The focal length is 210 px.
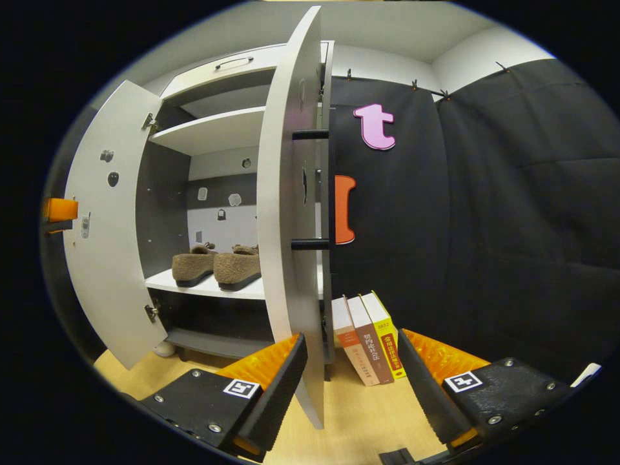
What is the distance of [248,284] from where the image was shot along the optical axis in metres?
0.467

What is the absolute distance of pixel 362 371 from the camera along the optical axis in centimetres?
39.0

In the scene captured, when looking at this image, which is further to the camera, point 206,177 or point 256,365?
point 206,177

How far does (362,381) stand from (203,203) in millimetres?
830

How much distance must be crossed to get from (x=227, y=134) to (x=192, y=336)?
682 millimetres

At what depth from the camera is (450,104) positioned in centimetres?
74.4

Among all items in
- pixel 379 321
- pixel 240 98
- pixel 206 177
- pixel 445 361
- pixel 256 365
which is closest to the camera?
pixel 445 361

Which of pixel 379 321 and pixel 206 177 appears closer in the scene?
pixel 379 321

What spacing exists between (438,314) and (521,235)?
2.007ft

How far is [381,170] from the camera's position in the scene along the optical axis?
0.830m

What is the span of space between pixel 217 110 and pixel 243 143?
0.238 meters

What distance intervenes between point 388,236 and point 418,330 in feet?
1.938

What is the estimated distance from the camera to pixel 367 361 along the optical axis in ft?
1.273

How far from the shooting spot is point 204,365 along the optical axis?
46.6cm

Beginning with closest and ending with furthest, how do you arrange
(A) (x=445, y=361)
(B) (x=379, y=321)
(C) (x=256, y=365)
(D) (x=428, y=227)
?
(A) (x=445, y=361) → (C) (x=256, y=365) → (B) (x=379, y=321) → (D) (x=428, y=227)

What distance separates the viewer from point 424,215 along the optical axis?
2.671 feet

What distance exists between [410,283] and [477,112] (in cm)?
104.7

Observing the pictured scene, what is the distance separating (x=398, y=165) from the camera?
0.825 metres

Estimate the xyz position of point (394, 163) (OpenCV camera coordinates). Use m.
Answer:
(0.369, -0.362, 0.827)

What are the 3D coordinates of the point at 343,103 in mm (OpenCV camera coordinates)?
(137, -740, 842)

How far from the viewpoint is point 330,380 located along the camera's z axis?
0.434 meters

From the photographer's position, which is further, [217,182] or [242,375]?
[217,182]

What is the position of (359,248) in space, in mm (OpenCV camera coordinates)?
(205, 75, 837)
